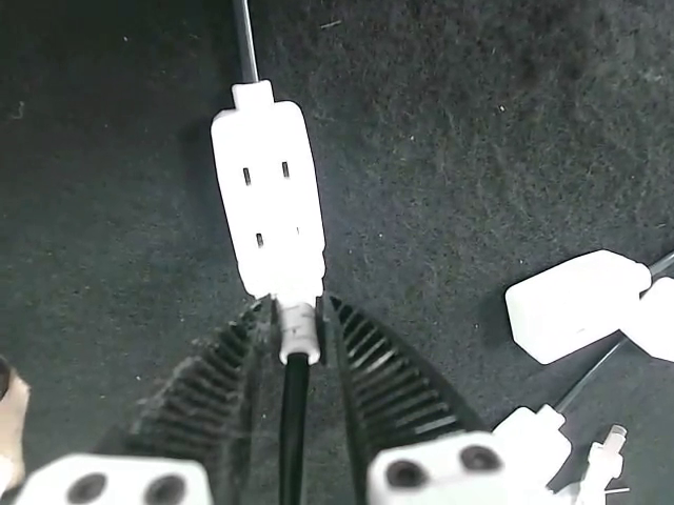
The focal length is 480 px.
(1) For this image, determine the depth of the white outlet socket at pixel (269, 189). [centimetres] Roughly is fine.
Solution: approx. 15cm
(2) Need the closer of pixel (402, 485) and pixel (144, 95) to the camera.
Solution: pixel (402, 485)
(3) Where along the depth axis is pixel (497, 245), counting from the camera, in centimetres? Roughly is fine.
Solution: approx. 19cm
(4) Would you say pixel (493, 271) or pixel (237, 51) is farther from the camera?
Solution: pixel (493, 271)
(5) Give me the range from the camera to pixel (519, 48). [centimetres] Roughly is fine.
Solution: approx. 16cm
(6) how far away is the small white plug at pixel (297, 339) from the camera in this shot
[centimetres] Roughly is fine.
Solution: approx. 13cm
